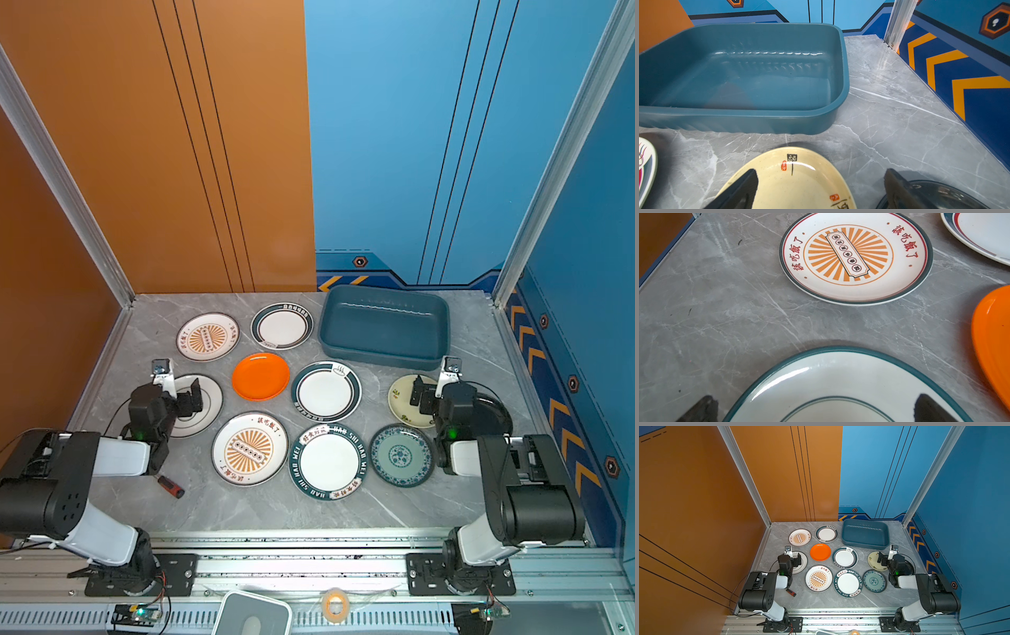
would 0.07 m of forward travel leave the gripper short of the grey-ringed white plate @ 815,379
Return JSON.
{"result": false}
